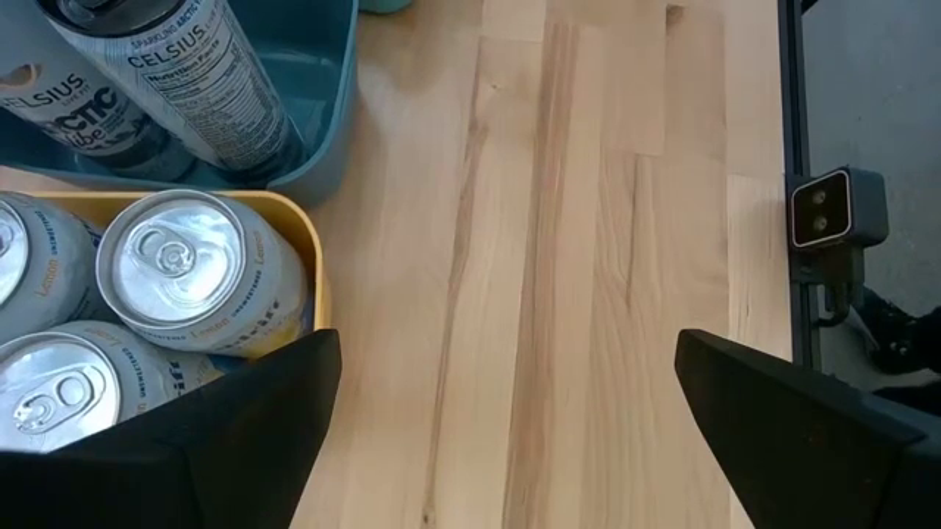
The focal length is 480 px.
If I want the fingers aimed exactly at the yellow tray located at x=96, y=206, how do I shift them without going forward?
Approximately 19.1 centimetres left and 0.7 centimetres up.
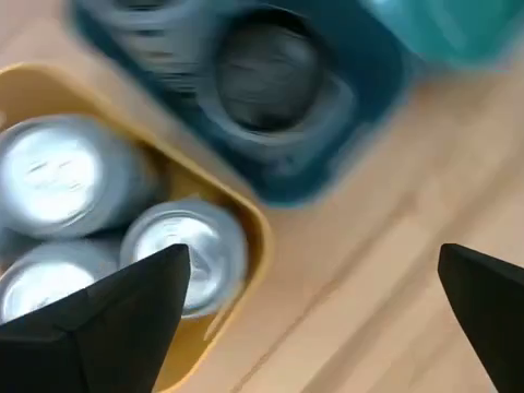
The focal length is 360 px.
If I want the fingers aimed exactly at the yellow tray located at x=27, y=92, how do I shift them without going forward?
Approximately 18.1 centimetres left and 4.4 centimetres up.
